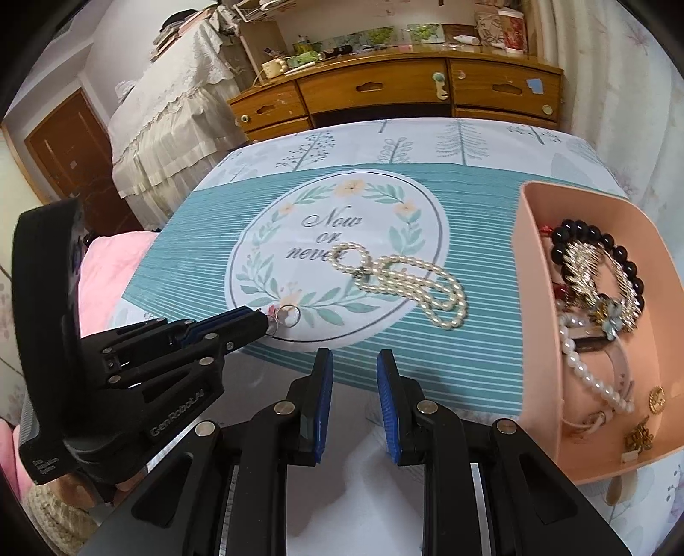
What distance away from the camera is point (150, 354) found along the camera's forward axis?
117mm

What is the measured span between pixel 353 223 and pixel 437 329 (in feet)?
0.38

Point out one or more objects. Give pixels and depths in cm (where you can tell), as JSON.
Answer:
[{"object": "pink tray", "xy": [530, 300], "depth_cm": 12.3}, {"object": "pink cloth", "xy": [111, 265]}, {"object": "door", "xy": [64, 158]}]

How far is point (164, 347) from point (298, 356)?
88 mm

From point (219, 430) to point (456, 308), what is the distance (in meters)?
0.14

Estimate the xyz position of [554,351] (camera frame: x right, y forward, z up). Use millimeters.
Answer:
(84, 84, -24)

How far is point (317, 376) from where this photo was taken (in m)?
0.09

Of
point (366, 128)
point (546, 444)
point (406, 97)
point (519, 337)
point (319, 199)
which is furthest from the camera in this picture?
point (406, 97)

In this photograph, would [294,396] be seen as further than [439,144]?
No

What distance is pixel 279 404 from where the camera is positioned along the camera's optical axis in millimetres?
77

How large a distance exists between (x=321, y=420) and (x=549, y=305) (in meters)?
0.11

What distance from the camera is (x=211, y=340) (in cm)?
11.7

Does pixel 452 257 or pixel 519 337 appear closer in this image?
pixel 519 337

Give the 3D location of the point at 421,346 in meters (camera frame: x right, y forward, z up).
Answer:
(0.041, 0.149, -0.031)

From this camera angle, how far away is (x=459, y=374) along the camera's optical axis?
133 mm

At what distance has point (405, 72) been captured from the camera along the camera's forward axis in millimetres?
557

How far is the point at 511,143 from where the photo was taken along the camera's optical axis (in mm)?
242

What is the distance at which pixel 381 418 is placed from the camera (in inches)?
5.21
